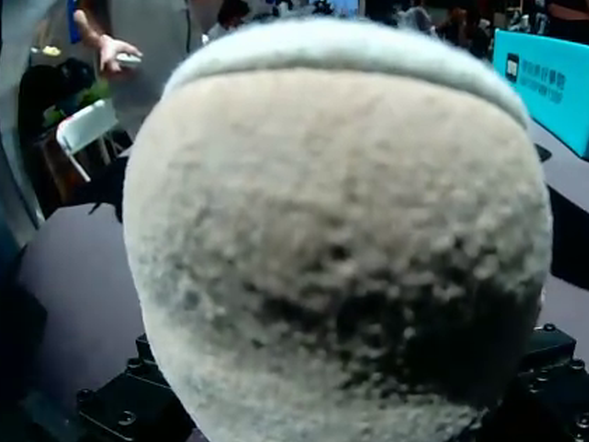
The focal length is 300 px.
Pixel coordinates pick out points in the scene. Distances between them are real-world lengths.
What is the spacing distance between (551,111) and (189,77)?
1.496 feet

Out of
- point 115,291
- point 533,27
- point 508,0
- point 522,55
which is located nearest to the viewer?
point 115,291

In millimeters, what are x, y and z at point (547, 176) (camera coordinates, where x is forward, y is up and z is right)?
(202, 41, 238)

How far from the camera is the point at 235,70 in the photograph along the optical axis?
1.55 inches

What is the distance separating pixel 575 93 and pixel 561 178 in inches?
5.69

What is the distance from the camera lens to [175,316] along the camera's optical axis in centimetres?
4.9

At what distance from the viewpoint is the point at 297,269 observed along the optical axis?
0.040m

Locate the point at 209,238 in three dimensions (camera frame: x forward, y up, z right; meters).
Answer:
(0.041, -0.003, -0.012)

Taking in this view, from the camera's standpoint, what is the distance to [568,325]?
0.310 ft

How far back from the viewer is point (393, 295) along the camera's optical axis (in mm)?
37

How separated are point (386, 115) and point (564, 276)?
6.91 inches

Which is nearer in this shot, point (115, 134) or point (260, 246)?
point (260, 246)

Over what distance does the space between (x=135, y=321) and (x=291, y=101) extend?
165mm

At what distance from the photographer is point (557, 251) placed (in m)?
0.134

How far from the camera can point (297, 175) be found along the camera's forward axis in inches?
1.46

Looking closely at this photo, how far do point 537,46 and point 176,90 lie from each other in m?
0.502

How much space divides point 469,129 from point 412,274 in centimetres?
2.1

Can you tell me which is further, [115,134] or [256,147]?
[115,134]

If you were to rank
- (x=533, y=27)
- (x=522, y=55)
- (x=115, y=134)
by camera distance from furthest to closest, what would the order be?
(x=533, y=27) > (x=115, y=134) > (x=522, y=55)

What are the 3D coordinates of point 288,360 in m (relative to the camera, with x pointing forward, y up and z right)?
(0.044, -0.022, -0.002)

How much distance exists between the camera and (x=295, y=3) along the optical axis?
2.365m

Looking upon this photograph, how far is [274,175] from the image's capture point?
3.8cm
